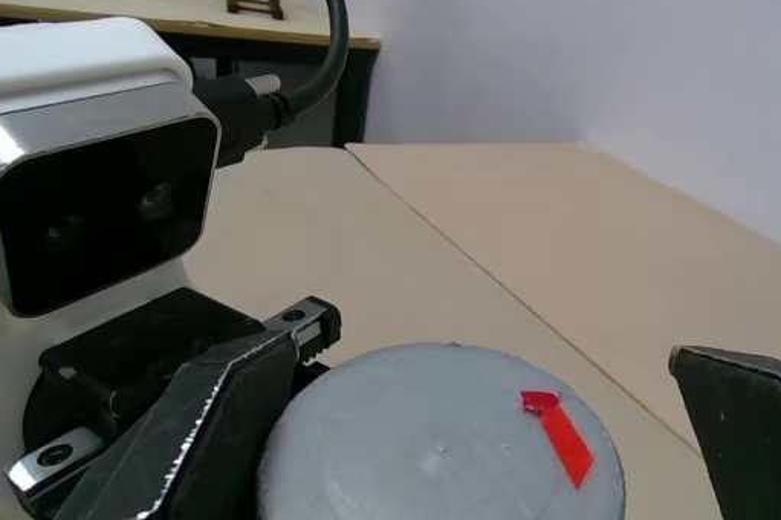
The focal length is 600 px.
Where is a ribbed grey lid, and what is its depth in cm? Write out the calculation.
Location: (413, 484)
Edges: (267, 450), (623, 518)
Size in pixels = √((623 - 267)² + (518 - 450)²) = 362 px
True size ≈ 4.5 cm
Distance from the camera = focal length × true size / size in pixels = 600 × 4.5 / 362 = 7.5 cm
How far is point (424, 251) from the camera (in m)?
0.505
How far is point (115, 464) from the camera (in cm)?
6.2
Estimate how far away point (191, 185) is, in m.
0.125
